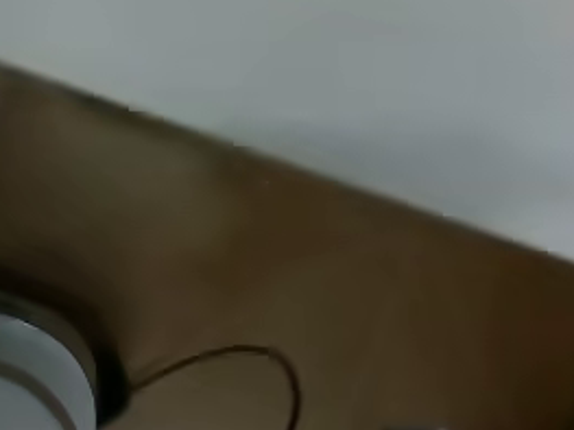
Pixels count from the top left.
Depth of the surface at (422,121) from the viewer?
Looks like 441mm.
Quick one: depth of the surface at (44,60)?
Estimated at 426mm.
Could you estimate how far the surface at (20,245) is from the camera?
I'd say 996mm.
